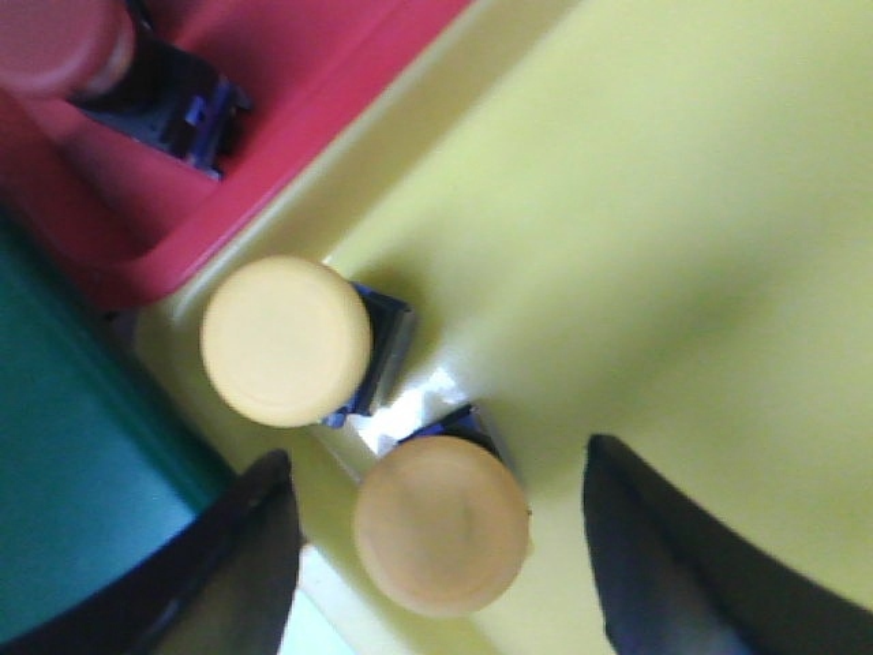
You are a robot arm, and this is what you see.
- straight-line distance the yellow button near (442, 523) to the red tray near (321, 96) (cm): 12.5
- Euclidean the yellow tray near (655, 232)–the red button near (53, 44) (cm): 16.8
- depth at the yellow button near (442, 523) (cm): 13.7
